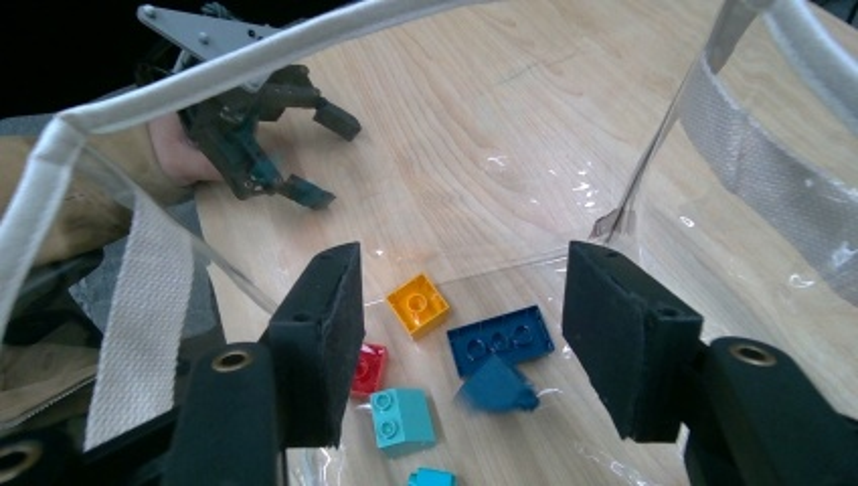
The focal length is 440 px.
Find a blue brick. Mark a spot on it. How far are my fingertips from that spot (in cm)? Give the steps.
Where the fingertips would meet: at (462, 269), depth ≈ 11.2 cm
Blue brick: at (510, 337), depth ≈ 28.5 cm
Forward = object depth − fingertip depth = 28.5 − 11.2 = 17.3 cm
Right of the fingertips ≈ 4.5 cm
Down from the fingertips ≈ 5.4 cm
Distance = √(forward² + right² + down²) = √(17.3² + 4.5² + 5.4²) = 18.7 cm
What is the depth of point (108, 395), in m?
0.15
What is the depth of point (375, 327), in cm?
31.0
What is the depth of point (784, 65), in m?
0.38
